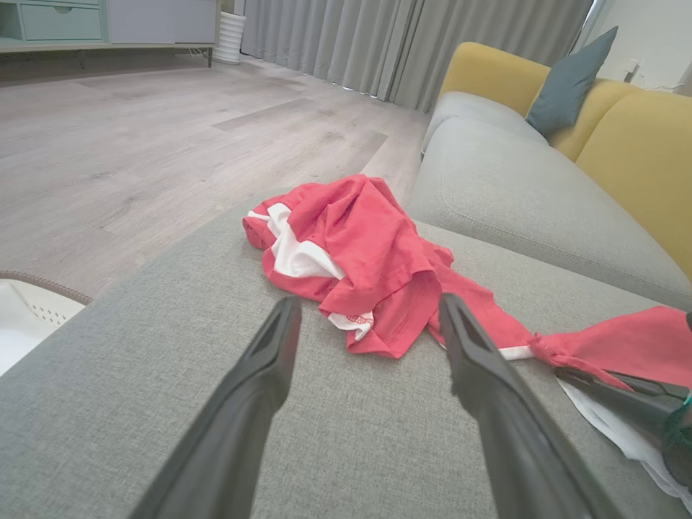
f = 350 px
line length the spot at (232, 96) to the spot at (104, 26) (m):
0.69
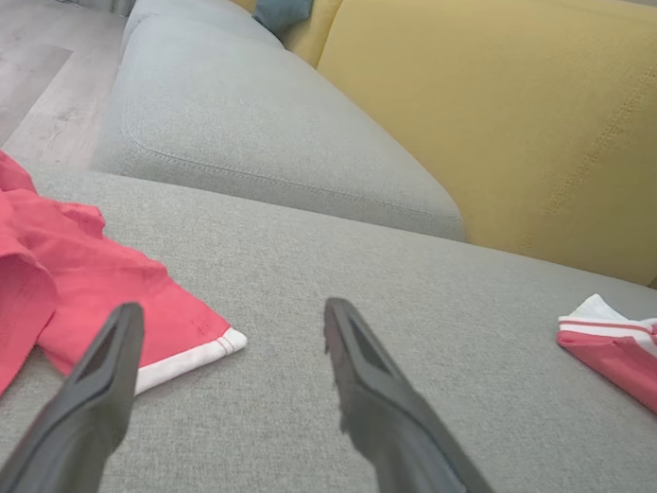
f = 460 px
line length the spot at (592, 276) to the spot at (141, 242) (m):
0.54
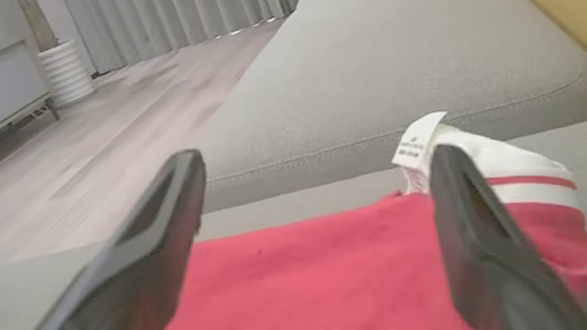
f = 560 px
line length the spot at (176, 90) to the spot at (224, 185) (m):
2.26
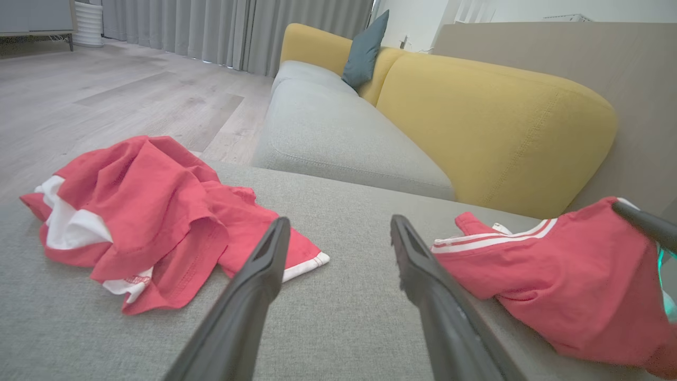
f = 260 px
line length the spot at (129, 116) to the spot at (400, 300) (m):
1.64
